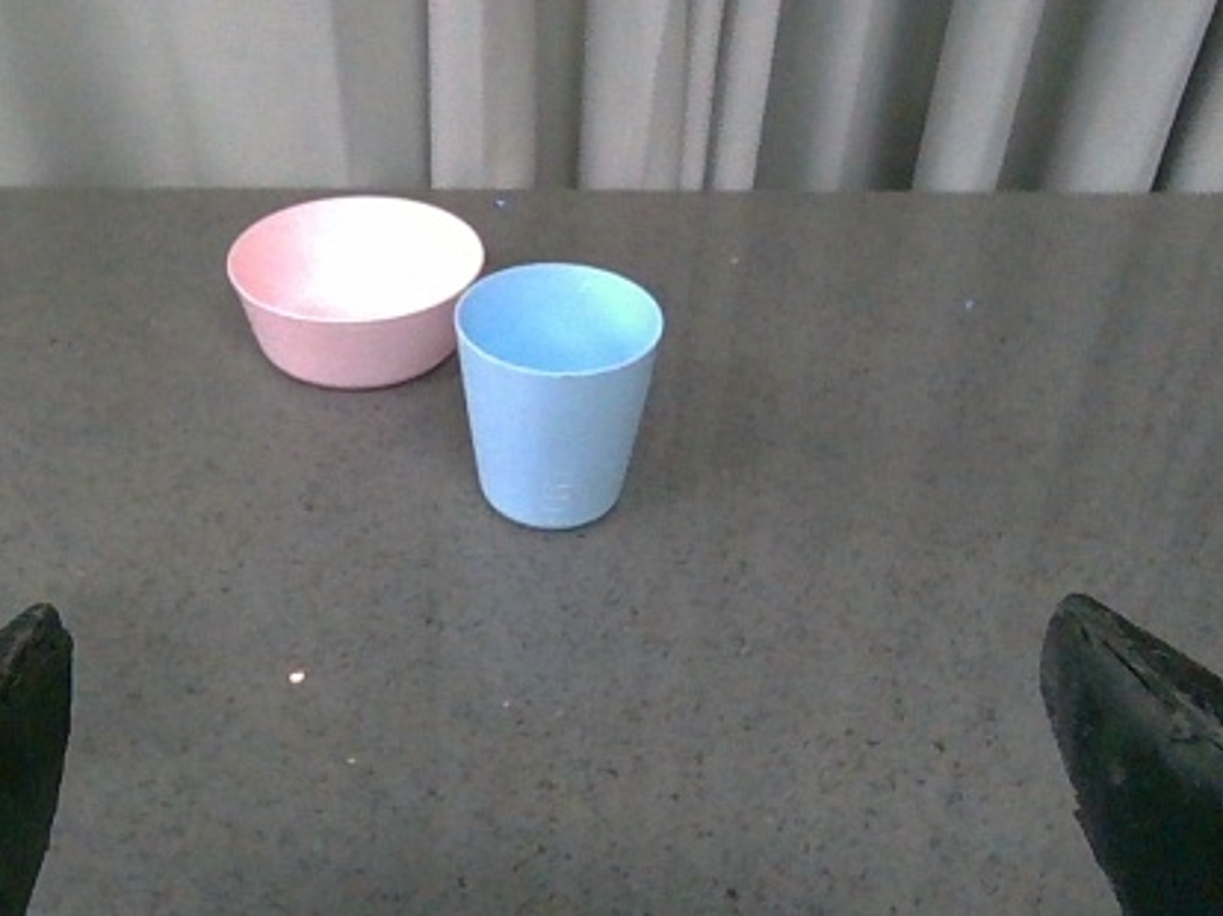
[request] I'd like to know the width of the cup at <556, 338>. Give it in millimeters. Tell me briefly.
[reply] I'd put it at 68 mm.
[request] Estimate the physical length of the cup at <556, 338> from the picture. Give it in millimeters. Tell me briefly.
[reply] About 102 mm.
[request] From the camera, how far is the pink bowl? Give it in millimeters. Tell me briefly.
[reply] It's 611 mm away.
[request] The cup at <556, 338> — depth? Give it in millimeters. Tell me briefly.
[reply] That's 479 mm.
